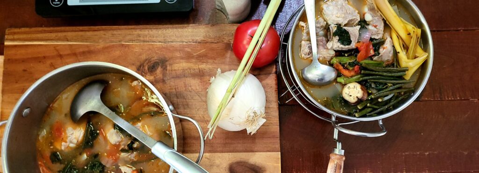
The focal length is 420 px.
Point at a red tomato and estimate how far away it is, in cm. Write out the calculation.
Pixel: (246, 39)
Edge pixels: (235, 32), (277, 55)
Size in pixels = √((277 − 235)² + (55 − 32)²) = 48 px
Real size ≈ 6.5 cm
Distance from the camera = focal length × real size / size in pixels = 420 × 6.5 / 48 = 56.9 cm
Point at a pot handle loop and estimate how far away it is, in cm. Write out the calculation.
Pixel: (358, 132)
Edge pixels: (331, 123), (387, 131)
Size in pixels = √((387 − 331)² + (131 − 123)²) = 57 px
Real size ≈ 7.5 cm
Distance from the camera = focal length × real size / size in pixels = 420 × 7.5 / 57 = 55.3 cm
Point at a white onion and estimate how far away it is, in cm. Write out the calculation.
Pixel: (238, 104)
Edge pixels: (211, 78), (262, 124)
Size in pixels = √((262 − 211)² + (124 − 78)²) = 69 px
Real size ≈ 9.1 cm
Distance from the camera = focal length × real size / size in pixels = 420 × 9.1 / 69 = 55.4 cm
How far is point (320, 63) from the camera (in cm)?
57.1
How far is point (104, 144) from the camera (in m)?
0.555
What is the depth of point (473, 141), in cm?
65.0
